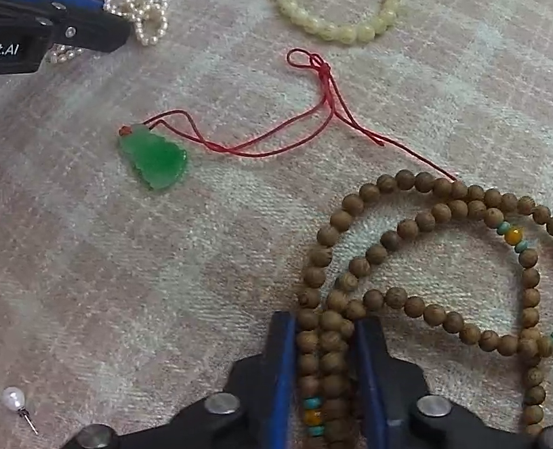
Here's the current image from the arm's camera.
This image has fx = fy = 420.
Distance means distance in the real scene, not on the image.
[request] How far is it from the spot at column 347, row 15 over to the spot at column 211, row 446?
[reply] 16.9 cm
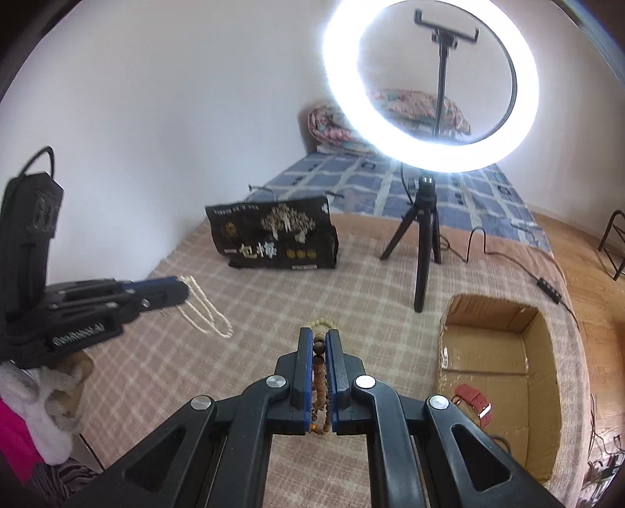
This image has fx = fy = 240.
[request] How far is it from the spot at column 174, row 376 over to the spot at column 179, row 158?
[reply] 52.8 cm
